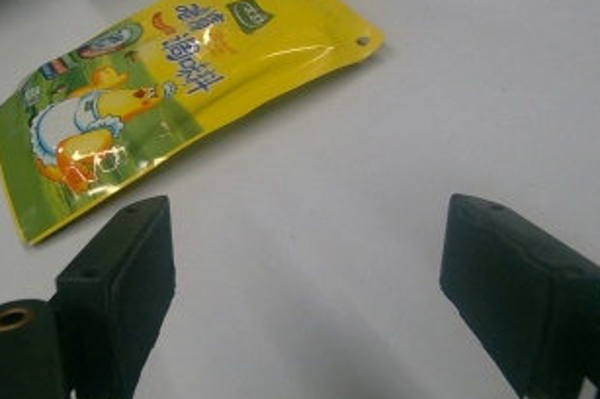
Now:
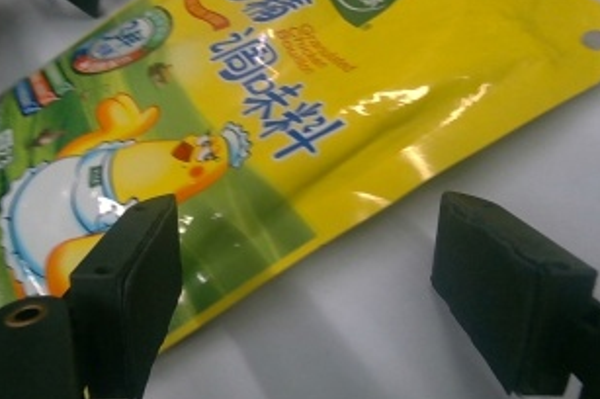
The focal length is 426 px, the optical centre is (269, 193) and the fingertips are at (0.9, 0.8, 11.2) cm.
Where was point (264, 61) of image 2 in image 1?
[192, 51]
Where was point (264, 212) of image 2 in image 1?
[179, 120]
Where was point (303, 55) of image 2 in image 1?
[214, 48]
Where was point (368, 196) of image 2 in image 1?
[233, 112]
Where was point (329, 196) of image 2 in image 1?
[213, 112]
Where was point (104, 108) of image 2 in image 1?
[96, 74]
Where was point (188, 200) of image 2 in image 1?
[139, 114]
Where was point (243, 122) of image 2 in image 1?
[175, 80]
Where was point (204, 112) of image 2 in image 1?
[154, 76]
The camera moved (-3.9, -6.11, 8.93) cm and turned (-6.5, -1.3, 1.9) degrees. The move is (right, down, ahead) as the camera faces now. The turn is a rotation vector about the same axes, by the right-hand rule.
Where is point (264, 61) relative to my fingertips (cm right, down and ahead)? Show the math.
Match in image 1: (192, 51)
Lens distortion: small
Without the rotation = (192, 51) rotated by (6.5, 1.3, -1.9) degrees = (193, -2)
Parallax in x = 193 - 264 = -71 px
Pixels from centre = 193 - 269 = -76 px
Depth = (focal length * move right - pixels from centre * move ahead) / parallax = (426 * (-3.9) - (-76) * 8.93) / (-71) = (-1661.4 - (-678.68)) / (-71) = -982.72 / (-71) = 13.8 cm
Right of the camera = (x - centre x) * depth / focal length = (264 - 269) * 13.8 / 426 = -0.2 cm
Down from the camera = (y - centre y) * depth / focal length = (61 - 193) * 13.8 / 426 = -4.3 cm
From the fingertips = (right, down, depth) - fingertips = (-0.2, -4.3, 13.8) - (0.9, 0.8, 11.2) = (-1.1, -5.1, 2.6) cm
Between the fingers? no
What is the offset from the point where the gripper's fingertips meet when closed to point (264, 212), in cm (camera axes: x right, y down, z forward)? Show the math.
Match in image 1: (179, 120)
Lens distortion: small
Without the rotation = (179, 120) rotated by (6.5, 1.3, -1.9) degrees = (184, 72)
Parallax in y = 72 - 212 = -140 px
Pixels from centre = 72 - 193 = -121 px
Depth = (focal length * move down - pixels from centre * move ahead) / parallax = (426 * (-6.11) - (-121) * 8.93) / (-140) = (-2602.86 - (-1080.53)) / (-140) = -1522.33 / (-140) = 10.9 cm
Right of the camera = (x - centre x) * depth / focal length = (264 - 269) * 10.9 / 426 = -0.1 cm
Down from the camera = (y - centre y) * depth / focal length = (212 - 193) * 10.9 / 426 = 0.5 cm
From the fingertips = (right, down, depth) - fingertips = (-0.1, 0.5, 10.9) - (0.9, 0.8, 11.2) = (-1.0, -0.3, -0.3) cm
Between the fingers? yes
